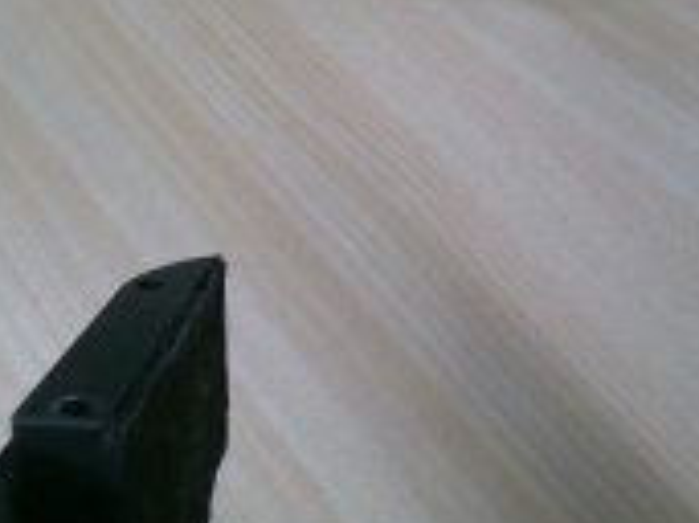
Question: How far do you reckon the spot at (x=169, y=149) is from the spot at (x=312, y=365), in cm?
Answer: About 5.9 centimetres.

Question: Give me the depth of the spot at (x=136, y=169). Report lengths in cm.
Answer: About 19.4 centimetres.

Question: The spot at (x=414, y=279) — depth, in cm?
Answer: About 17.1 centimetres.

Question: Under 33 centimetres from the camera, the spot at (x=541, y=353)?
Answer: Yes.

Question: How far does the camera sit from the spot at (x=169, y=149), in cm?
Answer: About 19.3 centimetres.

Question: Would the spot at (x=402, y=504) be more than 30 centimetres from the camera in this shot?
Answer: No.

